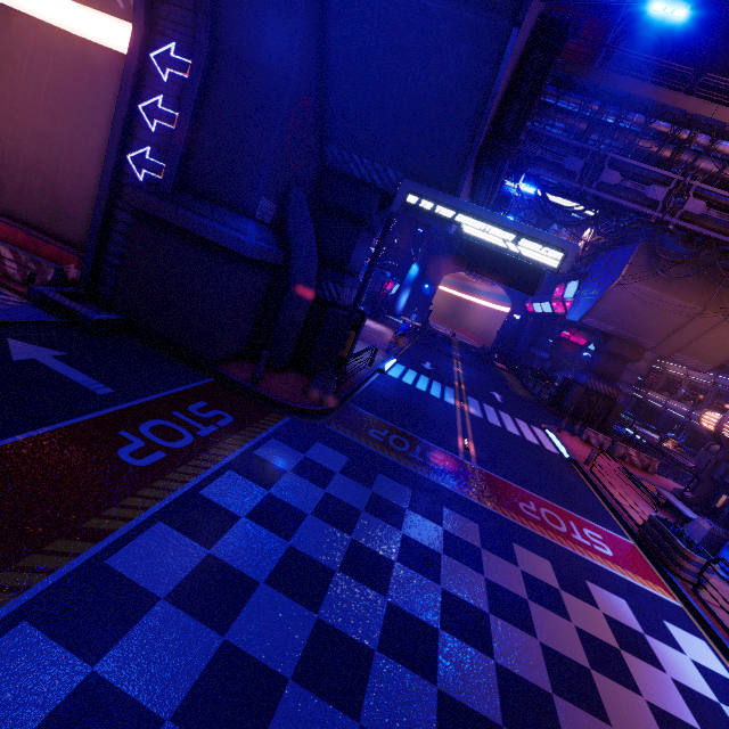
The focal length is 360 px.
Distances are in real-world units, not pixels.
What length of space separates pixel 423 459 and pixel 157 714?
8780mm

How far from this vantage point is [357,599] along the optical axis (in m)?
5.63

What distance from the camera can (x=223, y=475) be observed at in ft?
23.1

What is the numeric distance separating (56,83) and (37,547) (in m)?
14.8

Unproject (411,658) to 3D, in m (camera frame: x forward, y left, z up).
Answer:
(5.09, -0.66, -4.11)

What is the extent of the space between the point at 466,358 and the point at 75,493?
40.2 m

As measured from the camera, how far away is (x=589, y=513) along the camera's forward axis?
503 inches

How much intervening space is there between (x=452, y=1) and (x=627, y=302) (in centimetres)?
2555

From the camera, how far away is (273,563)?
18.5 ft

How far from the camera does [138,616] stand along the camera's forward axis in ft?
13.9

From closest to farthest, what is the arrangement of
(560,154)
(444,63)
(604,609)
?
(604,609) → (444,63) → (560,154)

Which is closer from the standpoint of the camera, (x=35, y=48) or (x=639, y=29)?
(x=35, y=48)

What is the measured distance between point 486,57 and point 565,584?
1252 centimetres

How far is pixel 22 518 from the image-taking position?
4742mm

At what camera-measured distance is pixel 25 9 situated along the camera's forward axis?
11.8m

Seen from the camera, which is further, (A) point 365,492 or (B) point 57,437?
(A) point 365,492

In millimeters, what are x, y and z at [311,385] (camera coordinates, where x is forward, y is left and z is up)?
(12039, 1749, -696)

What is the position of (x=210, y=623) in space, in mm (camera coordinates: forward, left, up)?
(4469, 1892, -3177)

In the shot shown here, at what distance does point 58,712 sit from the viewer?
3.27 meters

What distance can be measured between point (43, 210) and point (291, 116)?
9569 millimetres

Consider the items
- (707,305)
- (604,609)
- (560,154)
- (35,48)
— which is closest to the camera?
(604,609)

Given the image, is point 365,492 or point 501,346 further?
point 501,346

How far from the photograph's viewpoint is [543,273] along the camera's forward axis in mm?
10164
